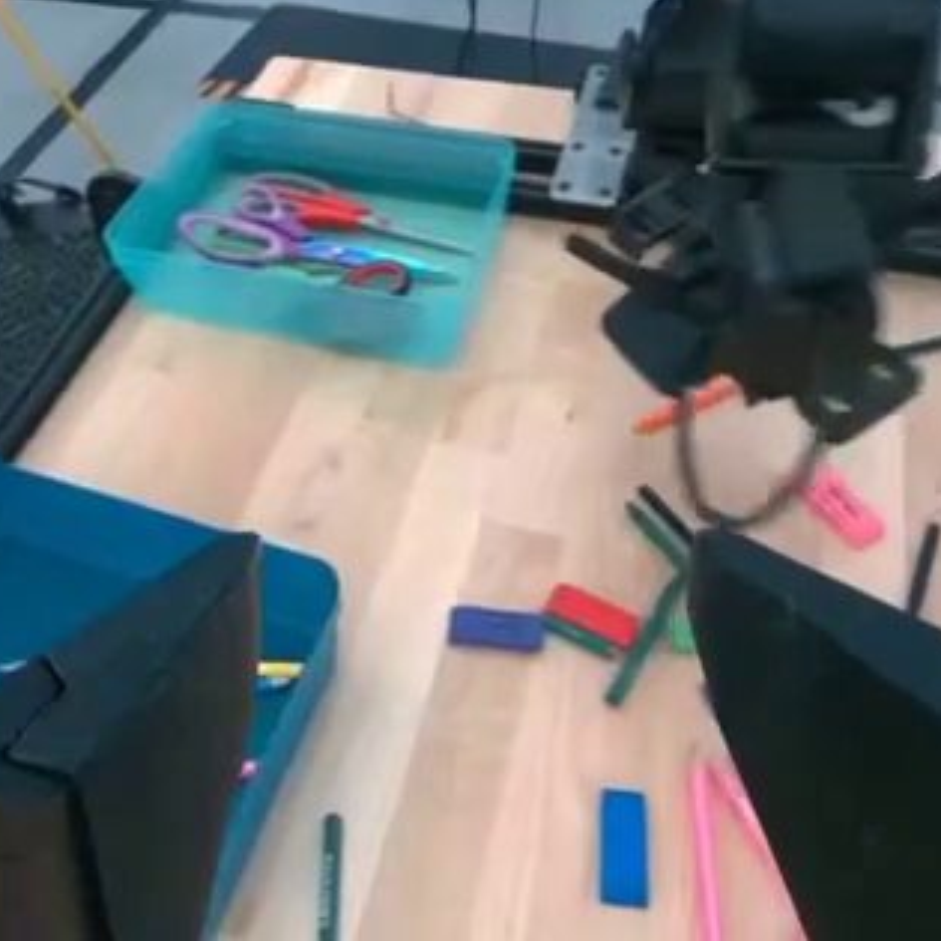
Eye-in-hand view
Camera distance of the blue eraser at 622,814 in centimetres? approximately 45.5cm
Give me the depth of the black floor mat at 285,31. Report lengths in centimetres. approximately 281.7cm
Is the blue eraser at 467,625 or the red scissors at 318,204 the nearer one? the blue eraser
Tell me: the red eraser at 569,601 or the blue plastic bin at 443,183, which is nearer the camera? the red eraser
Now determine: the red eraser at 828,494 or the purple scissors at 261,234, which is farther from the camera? the purple scissors
